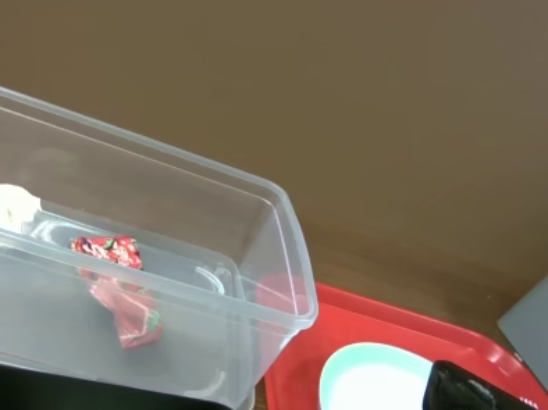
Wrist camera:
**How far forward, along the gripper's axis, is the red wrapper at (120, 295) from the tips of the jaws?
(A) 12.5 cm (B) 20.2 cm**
(A)

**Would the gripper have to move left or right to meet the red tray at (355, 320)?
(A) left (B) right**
(B)

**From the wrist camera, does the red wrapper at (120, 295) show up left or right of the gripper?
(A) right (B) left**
(B)

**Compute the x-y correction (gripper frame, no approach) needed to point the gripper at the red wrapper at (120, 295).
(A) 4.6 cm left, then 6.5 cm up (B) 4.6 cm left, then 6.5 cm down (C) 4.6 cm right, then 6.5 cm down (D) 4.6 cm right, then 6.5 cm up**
(B)

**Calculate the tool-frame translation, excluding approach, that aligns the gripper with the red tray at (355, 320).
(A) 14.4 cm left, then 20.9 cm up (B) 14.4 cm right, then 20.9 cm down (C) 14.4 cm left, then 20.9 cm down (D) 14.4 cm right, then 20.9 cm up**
(B)

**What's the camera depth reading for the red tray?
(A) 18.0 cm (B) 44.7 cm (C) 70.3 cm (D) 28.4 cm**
(B)

